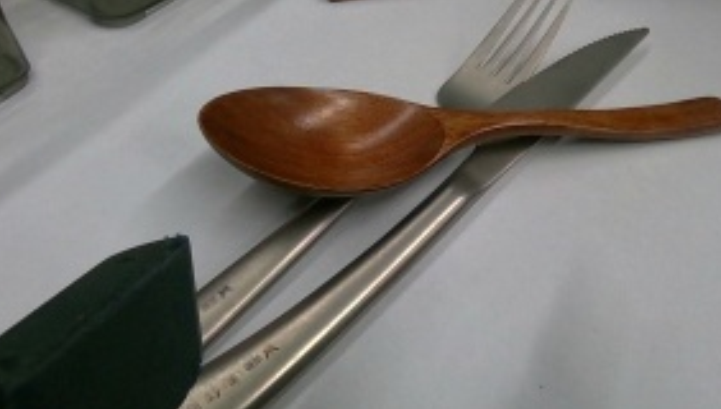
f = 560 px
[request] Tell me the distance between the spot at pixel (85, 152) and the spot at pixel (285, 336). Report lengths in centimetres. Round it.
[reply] 9
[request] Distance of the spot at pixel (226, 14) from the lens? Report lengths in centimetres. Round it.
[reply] 22
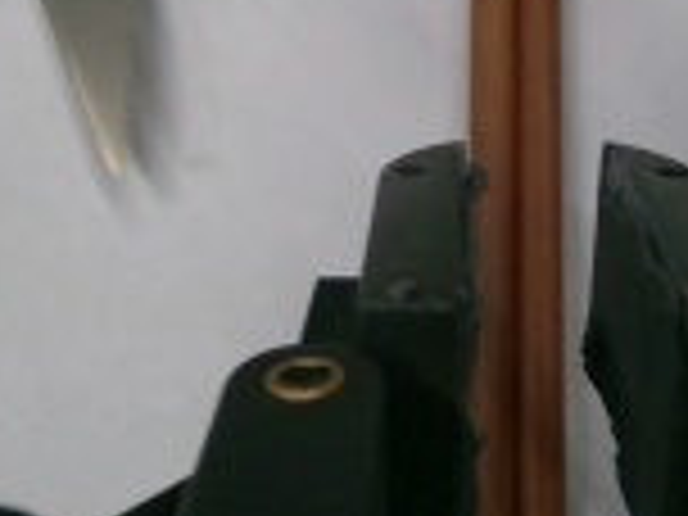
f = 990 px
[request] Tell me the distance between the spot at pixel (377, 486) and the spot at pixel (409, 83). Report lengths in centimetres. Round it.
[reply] 10
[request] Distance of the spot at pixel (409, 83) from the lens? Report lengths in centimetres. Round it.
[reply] 15
